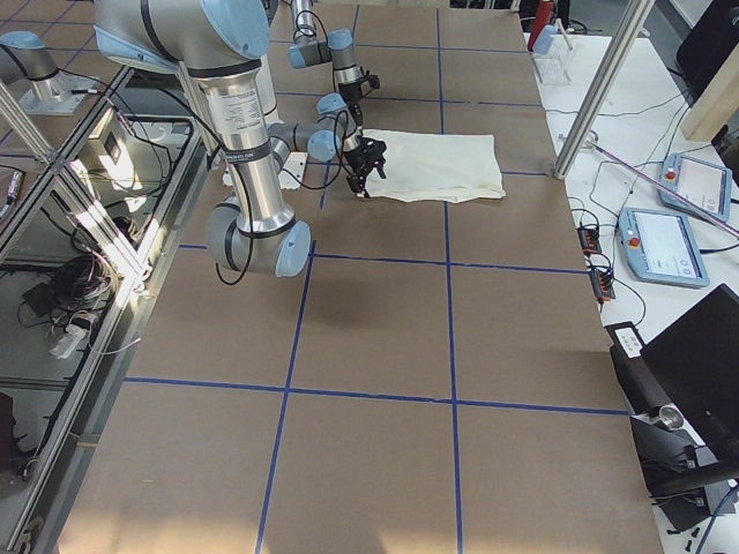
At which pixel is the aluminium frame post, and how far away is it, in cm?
(631, 22), 102.1 cm
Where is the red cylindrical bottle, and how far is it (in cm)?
(543, 17), 198.1 cm
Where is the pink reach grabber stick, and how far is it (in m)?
(592, 143), 1.685 m
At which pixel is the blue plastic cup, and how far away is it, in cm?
(543, 39), 194.7 cm
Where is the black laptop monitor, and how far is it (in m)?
(694, 361), 0.866 m
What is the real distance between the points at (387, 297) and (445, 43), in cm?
140.2
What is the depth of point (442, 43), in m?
1.958
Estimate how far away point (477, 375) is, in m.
1.042
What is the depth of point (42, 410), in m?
1.708
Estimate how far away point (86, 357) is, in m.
1.825
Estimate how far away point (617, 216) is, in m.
1.463
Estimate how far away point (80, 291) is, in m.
1.921
